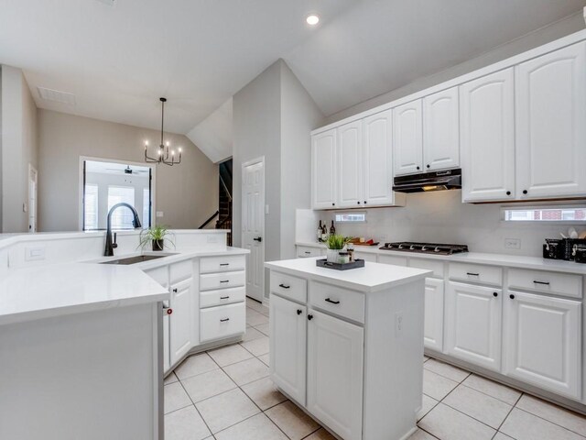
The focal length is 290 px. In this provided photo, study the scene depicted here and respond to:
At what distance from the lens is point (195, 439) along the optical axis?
160 cm

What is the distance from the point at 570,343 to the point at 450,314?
0.73 m

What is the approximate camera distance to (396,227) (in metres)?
3.50

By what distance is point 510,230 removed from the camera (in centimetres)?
258

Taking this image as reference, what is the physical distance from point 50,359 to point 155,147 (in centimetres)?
701

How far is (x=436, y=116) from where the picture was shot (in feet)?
9.12

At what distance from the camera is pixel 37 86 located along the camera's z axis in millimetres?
4617

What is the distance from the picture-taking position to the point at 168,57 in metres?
3.91

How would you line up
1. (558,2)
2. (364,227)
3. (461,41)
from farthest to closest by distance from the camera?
(364,227), (461,41), (558,2)

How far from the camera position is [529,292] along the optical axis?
2.02m

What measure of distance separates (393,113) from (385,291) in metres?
2.40

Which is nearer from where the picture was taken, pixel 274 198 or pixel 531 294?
pixel 531 294

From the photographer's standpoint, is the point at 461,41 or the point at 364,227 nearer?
the point at 461,41

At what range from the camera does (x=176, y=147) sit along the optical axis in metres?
7.28

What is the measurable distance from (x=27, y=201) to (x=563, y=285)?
6.32 meters

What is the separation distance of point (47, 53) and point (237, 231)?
11.5 ft

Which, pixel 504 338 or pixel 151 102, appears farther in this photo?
pixel 151 102

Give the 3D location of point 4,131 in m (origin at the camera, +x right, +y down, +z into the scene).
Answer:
(-3.95, -1.21, 3.92)

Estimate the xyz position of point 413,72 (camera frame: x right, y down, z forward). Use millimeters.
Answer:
(1403, -1713, 3342)

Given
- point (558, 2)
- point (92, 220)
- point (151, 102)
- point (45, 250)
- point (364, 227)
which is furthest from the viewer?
point (92, 220)

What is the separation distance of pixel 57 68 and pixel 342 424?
552 cm

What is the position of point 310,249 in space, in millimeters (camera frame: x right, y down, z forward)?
(238, 397, 3824)

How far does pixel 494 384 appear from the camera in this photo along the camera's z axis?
2.18m
